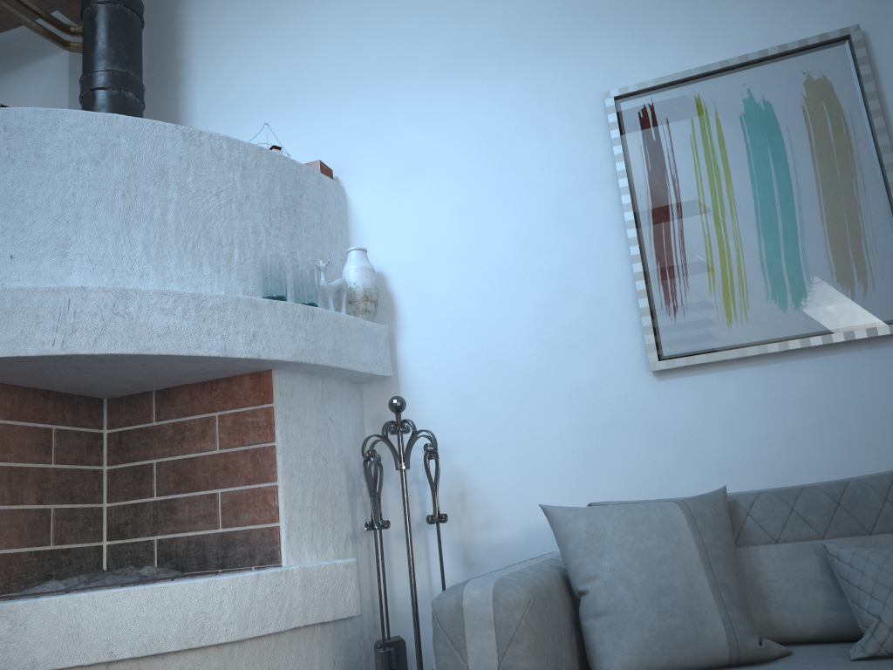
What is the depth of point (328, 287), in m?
3.12
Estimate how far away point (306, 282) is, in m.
2.99
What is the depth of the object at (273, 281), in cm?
290.5
